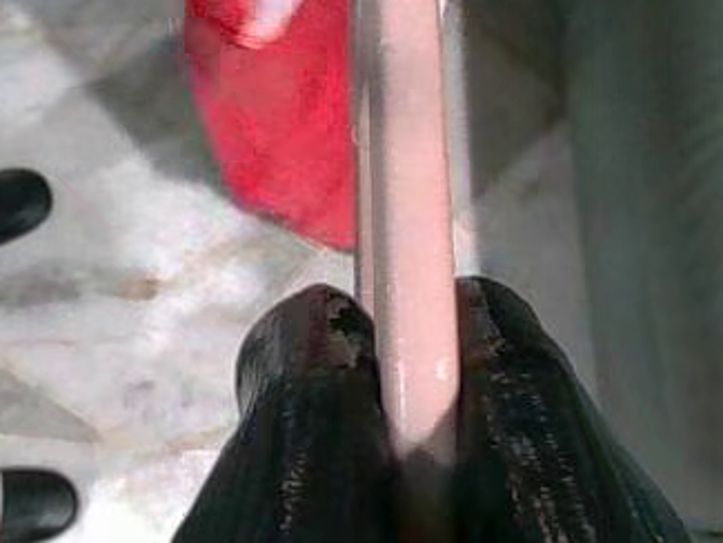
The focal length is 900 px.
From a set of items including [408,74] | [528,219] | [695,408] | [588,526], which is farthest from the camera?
[528,219]

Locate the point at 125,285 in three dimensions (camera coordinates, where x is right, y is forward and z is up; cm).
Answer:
(-21.8, 82.3, -1.4)

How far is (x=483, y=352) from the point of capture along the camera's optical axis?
0.077 meters

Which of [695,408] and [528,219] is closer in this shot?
[695,408]

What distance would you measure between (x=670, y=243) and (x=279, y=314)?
0.612m

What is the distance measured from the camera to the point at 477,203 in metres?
0.932

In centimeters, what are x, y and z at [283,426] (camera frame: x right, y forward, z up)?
(-0.6, 6.9, -1.2)

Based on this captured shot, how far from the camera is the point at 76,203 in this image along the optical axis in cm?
83.1

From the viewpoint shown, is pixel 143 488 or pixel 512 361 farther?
pixel 143 488

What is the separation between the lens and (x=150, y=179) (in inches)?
33.57

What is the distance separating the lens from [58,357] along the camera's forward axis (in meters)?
0.793

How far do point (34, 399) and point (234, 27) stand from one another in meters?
0.497

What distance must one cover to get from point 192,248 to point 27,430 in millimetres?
220

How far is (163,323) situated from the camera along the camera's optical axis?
0.822 metres

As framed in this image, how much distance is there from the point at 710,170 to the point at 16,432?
597mm

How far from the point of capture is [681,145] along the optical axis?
643 millimetres

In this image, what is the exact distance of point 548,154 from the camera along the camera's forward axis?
96.5 centimetres

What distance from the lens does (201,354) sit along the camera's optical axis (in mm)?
822

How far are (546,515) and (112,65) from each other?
88.0 centimetres

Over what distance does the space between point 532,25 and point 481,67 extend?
0.085 metres

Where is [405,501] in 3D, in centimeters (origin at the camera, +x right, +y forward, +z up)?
(0.4, 7.1, -1.8)

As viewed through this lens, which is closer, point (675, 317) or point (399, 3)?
point (399, 3)

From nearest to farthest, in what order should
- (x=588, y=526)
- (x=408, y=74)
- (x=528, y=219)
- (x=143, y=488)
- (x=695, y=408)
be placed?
(x=588, y=526) < (x=408, y=74) < (x=695, y=408) < (x=143, y=488) < (x=528, y=219)
